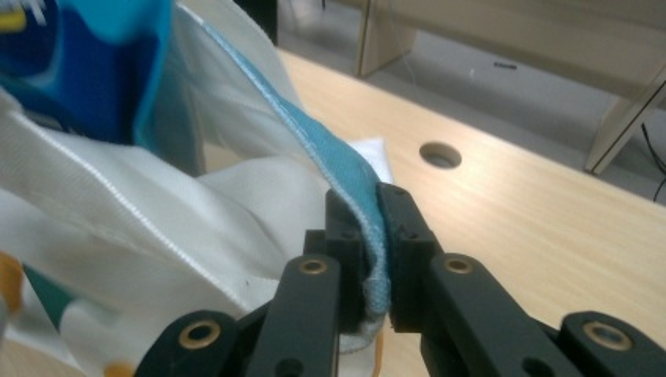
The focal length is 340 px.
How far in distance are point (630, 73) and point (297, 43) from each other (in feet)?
5.34

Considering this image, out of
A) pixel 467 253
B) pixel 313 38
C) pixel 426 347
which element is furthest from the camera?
pixel 313 38

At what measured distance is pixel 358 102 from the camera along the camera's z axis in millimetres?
467

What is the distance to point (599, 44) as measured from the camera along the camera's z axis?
3.775 ft

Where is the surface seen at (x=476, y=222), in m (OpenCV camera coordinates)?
(0.141, 0.033, 0.333)

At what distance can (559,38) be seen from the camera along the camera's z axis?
3.929ft

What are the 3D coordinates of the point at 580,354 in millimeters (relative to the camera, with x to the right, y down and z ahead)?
(38, 26, 52)

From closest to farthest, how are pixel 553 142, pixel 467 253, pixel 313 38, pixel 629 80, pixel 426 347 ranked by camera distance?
pixel 426 347, pixel 467 253, pixel 629 80, pixel 553 142, pixel 313 38

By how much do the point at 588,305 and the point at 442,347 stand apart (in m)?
0.29

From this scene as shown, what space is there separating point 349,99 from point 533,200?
0.842 ft

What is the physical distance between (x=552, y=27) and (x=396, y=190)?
143.8 cm

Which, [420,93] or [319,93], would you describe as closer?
[319,93]

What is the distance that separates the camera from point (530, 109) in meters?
1.75

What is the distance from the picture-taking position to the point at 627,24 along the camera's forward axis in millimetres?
1087

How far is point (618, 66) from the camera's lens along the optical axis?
45.69 inches

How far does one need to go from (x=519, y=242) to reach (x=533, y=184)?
0.10m

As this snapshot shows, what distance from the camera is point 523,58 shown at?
1301 millimetres

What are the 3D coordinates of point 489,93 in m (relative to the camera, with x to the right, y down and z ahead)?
(0.845, -0.511, 1.833)

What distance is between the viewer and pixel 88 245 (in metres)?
0.16

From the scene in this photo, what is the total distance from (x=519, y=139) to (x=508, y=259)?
147.1 centimetres

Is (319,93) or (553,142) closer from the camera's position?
(319,93)

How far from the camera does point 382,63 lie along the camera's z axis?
1.90m

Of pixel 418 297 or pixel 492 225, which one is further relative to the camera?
pixel 492 225
